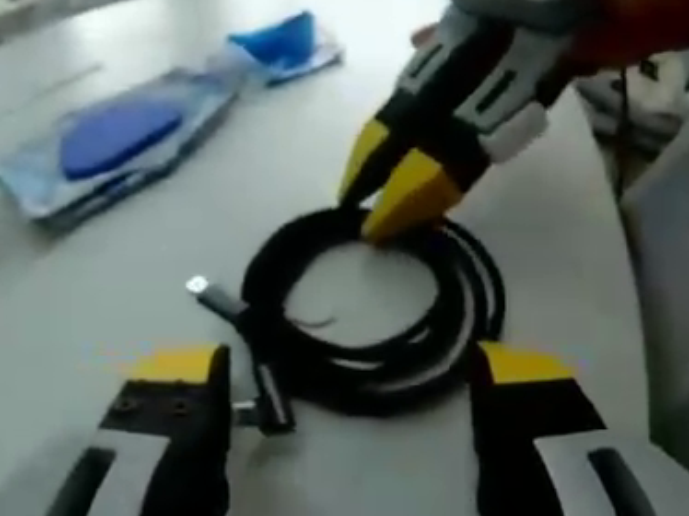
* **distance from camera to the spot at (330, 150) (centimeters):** 25.4
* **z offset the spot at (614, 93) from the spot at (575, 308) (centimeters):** 110.3
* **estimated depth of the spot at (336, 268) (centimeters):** 17.8
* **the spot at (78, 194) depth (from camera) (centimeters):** 18.6
